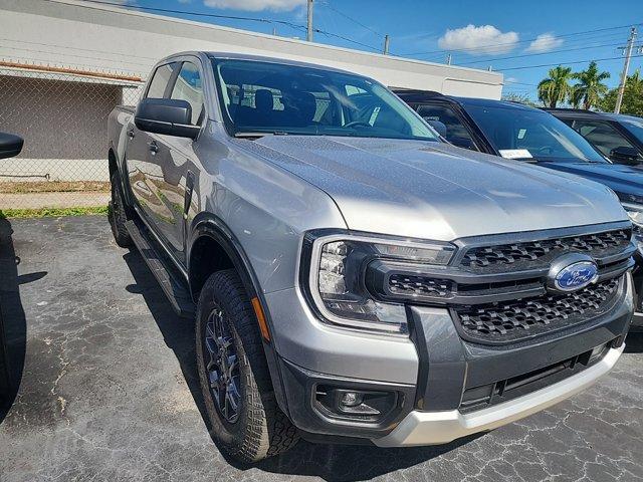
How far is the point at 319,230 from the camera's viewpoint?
1555 mm

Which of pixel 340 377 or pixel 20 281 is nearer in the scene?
pixel 340 377

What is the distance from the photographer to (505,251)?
1.67 m

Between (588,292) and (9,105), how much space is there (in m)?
12.2

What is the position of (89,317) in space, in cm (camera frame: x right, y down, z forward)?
(-181, 60, 359)

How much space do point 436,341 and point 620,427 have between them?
2019 mm

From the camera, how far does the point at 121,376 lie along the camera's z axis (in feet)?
9.35

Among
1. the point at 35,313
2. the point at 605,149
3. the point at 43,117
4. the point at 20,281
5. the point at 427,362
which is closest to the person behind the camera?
the point at 427,362

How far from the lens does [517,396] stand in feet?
6.00

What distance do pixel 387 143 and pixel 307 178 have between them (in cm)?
109

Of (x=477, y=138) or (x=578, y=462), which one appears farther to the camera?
(x=477, y=138)

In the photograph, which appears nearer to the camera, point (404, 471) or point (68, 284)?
point (404, 471)

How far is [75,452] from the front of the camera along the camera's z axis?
2.20 meters

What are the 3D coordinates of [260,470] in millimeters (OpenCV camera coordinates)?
(-290, 1094, 2184)

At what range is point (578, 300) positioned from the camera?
1.97 metres

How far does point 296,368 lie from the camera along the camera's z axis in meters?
1.57

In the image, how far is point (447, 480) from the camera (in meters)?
2.20

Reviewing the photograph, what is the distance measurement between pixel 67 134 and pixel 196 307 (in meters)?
10.5

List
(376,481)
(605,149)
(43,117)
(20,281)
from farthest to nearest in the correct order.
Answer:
1. (43,117)
2. (605,149)
3. (20,281)
4. (376,481)

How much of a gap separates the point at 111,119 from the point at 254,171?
154 inches

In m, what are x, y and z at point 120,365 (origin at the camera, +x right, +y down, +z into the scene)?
(-1.30, 0.80, 2.97)

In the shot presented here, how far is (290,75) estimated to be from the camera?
3.15 meters

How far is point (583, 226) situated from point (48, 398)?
9.46 feet
